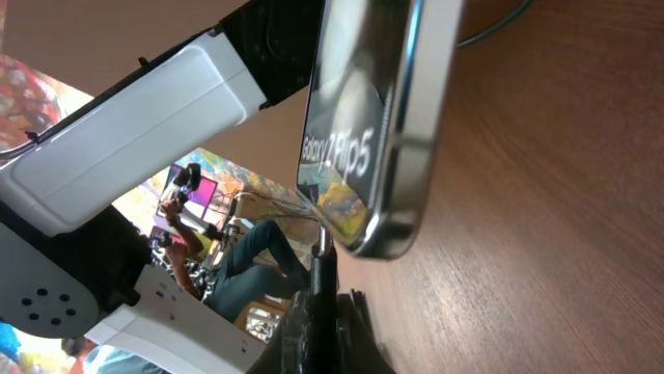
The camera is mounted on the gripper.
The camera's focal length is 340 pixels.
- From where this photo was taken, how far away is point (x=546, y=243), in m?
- I'd estimate 0.327 m.
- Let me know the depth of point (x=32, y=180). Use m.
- Approximately 0.221 m.
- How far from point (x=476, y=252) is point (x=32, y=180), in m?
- Estimated: 0.420 m.
